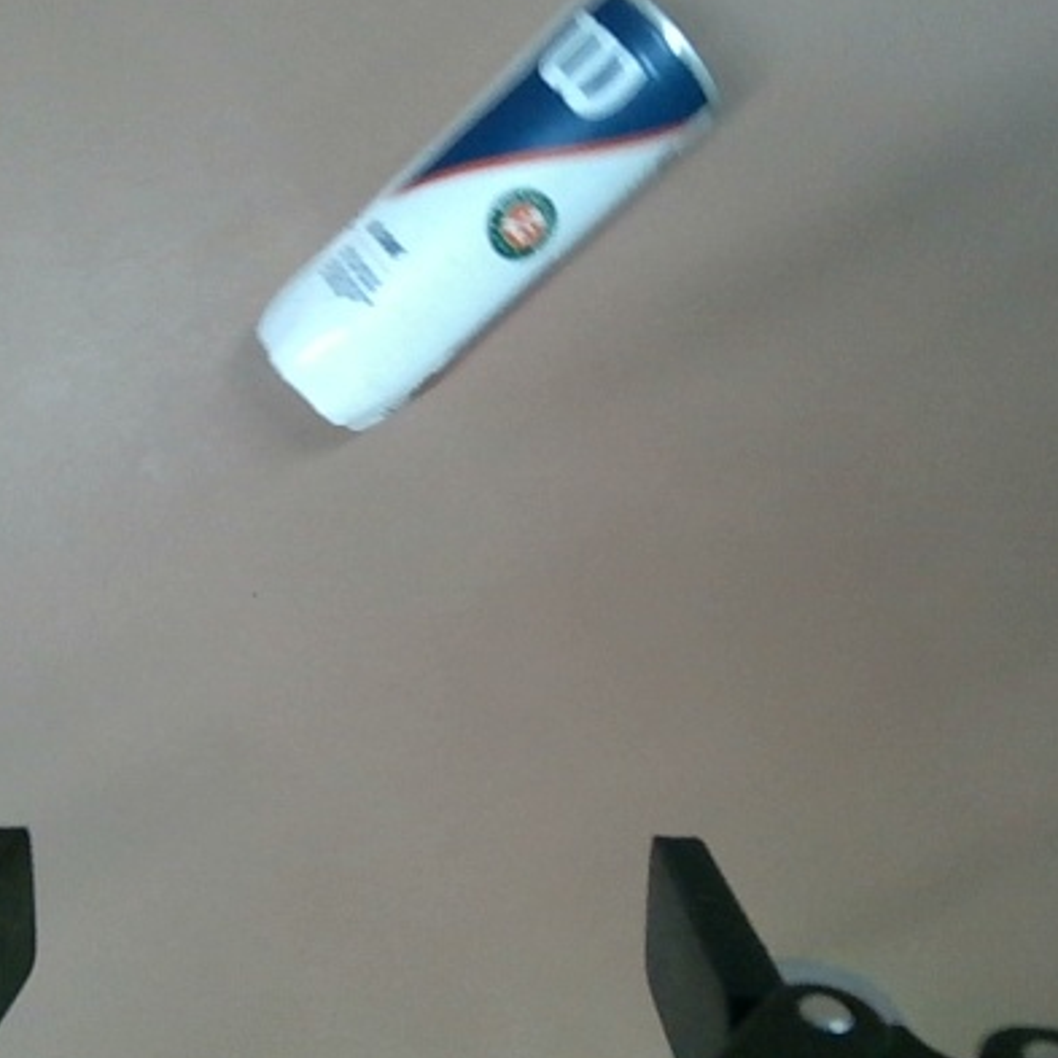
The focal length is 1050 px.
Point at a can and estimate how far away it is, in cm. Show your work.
Position in the image: (485, 205)
Edge pixels: (303, 400), (679, 27)
Size in pixels = √((679 − 303)² + (400 − 27)²) = 530 px
Actual size ≈ 21.1 cm
Distance = focal length × actual size / size in pixels = 1050 × 21.1 / 530 = 41.8 cm
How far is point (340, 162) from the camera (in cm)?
49.1
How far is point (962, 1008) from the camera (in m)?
0.588
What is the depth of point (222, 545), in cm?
54.1
